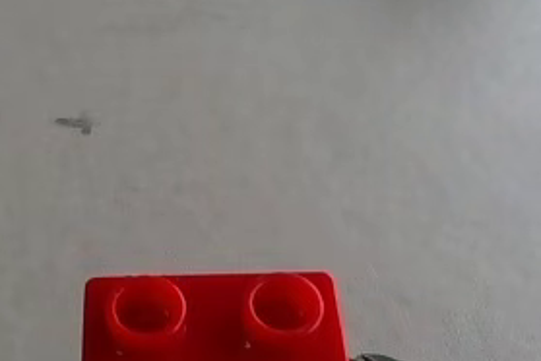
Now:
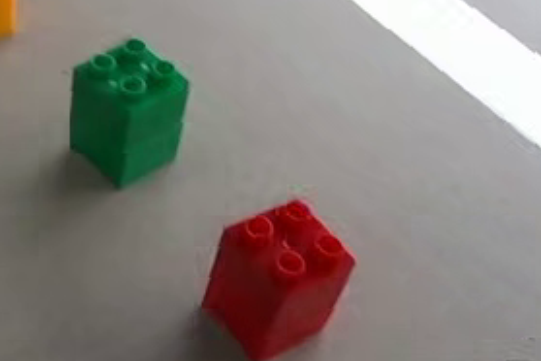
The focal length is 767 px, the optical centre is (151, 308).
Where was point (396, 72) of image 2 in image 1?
out of view
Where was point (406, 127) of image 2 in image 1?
out of view
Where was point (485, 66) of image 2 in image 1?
out of view
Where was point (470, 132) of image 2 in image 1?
out of view
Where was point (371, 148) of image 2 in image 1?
out of view
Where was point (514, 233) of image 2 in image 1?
out of view
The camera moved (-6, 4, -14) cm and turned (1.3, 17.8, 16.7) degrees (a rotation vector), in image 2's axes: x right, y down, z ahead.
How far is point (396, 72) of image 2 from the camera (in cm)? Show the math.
Match in image 1: out of view, so can't triangulate
Depth ~ 35.3 cm
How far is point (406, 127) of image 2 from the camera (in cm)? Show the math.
Match in image 1: out of view, so can't triangulate
Depth ~ 32.8 cm
